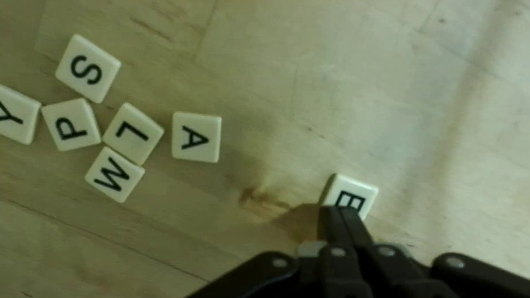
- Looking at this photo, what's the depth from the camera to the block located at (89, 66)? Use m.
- Approximately 0.155 metres.
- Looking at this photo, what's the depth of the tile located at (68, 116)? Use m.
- Approximately 0.163 metres.
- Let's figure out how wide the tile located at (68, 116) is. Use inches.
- Around 0.8 inches across.
